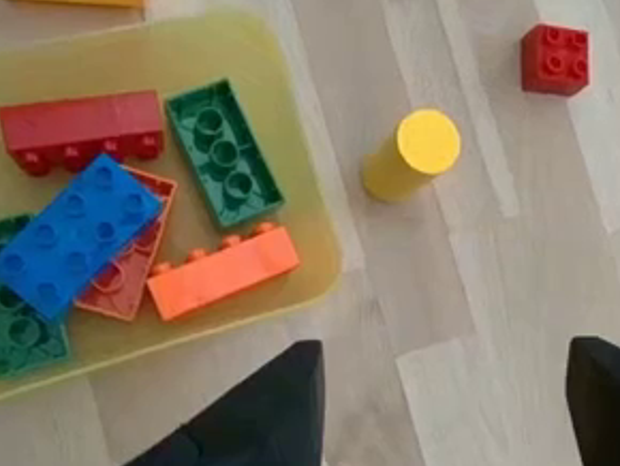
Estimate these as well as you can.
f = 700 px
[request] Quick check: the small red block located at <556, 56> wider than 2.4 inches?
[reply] Nope
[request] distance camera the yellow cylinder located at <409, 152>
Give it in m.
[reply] 0.302 metres.
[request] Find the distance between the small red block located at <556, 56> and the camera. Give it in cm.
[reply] Roughly 37.5 centimetres.
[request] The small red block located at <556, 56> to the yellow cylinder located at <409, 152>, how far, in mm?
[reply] Roughly 128 millimetres in a straight line.
